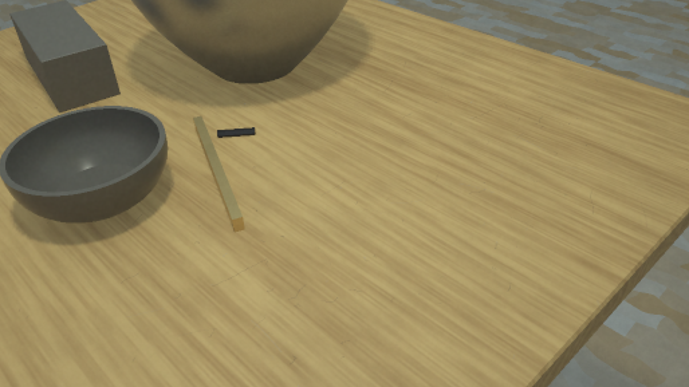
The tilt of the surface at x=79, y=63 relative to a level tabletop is 90°.
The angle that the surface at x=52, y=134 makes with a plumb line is 8°.
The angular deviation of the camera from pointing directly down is 52°.
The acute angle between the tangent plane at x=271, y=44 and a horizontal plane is 57°.
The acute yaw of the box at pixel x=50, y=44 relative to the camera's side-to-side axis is 56°.
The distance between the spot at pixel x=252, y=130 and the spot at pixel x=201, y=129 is 0.047 m.
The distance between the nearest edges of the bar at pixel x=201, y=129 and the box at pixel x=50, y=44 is 0.121 m.
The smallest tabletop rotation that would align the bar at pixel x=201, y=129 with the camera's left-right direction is 68°.
